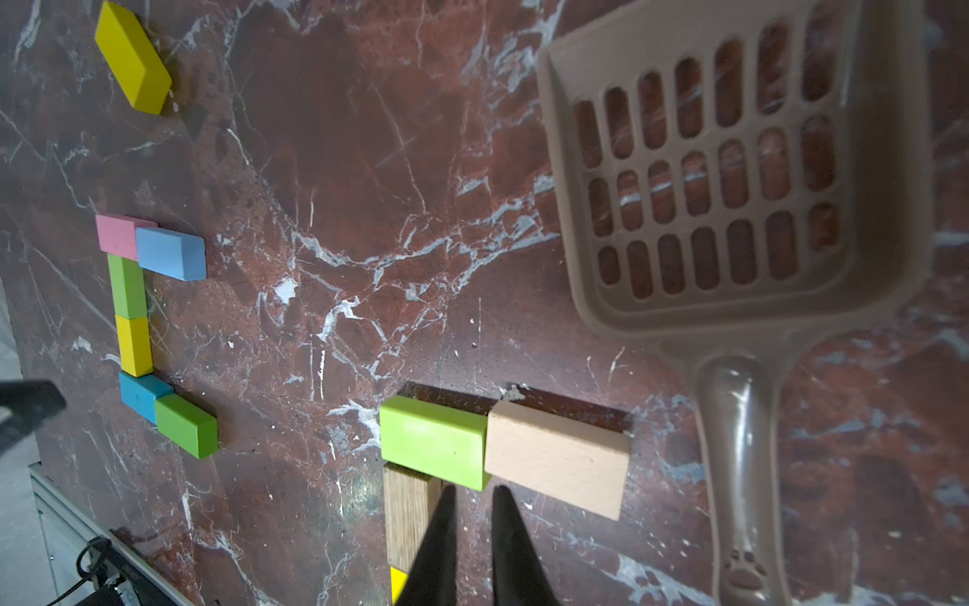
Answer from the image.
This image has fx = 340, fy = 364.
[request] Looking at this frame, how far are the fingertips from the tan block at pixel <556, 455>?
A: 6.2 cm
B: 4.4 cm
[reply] A
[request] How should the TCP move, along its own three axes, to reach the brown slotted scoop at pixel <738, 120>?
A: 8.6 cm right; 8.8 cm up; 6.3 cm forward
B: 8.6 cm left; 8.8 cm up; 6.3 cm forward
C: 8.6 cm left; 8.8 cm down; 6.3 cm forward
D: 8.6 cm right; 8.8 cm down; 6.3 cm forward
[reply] A
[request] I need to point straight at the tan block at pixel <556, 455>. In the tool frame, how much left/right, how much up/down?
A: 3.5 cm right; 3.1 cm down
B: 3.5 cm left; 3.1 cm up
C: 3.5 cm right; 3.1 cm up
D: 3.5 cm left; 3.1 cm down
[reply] A
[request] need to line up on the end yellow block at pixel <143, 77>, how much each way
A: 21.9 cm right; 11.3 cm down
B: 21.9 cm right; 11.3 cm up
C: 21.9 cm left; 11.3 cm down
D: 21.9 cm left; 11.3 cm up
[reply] D
